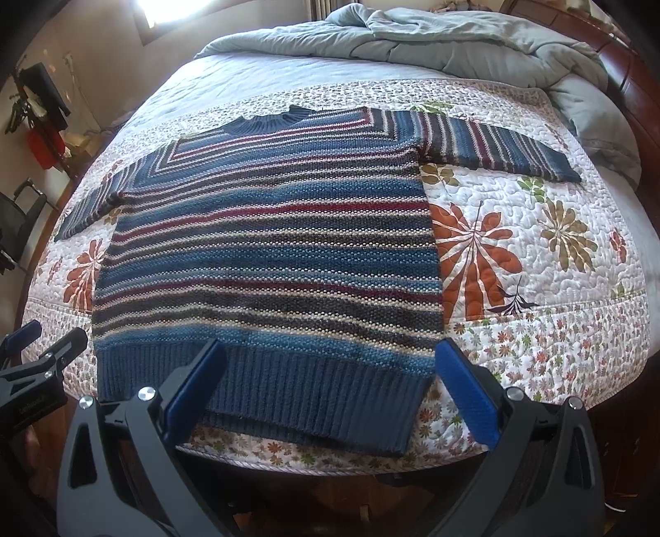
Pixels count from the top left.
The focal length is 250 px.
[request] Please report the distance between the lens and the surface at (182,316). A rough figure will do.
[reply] 0.25 m
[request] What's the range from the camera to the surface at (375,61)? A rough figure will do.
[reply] 0.64 m
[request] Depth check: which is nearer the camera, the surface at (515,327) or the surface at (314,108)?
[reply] The surface at (515,327)
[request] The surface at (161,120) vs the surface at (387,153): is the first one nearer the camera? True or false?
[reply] False
